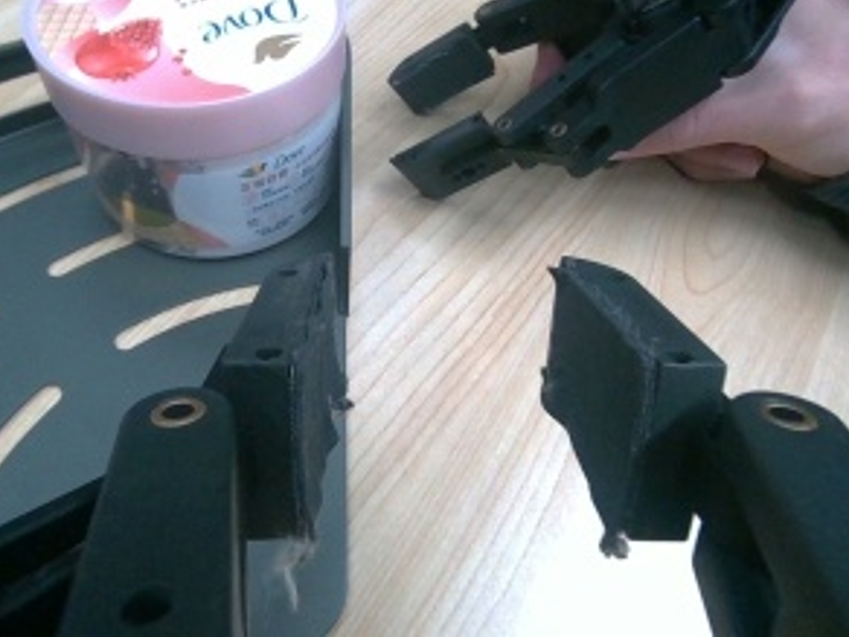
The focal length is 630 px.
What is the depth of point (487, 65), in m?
0.262
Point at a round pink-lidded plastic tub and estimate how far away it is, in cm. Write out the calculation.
Pixel: (184, 30)
Edge pixels: (50, 98), (338, 98)
Apparent span = 338 − 50 = 288 px
Actual span ≈ 8.3 cm
Depth = focal length × actual span ÷ apparent span = 630 × 8.3 ÷ 288 = 18.2 cm
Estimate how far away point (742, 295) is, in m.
0.238
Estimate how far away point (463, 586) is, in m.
0.175
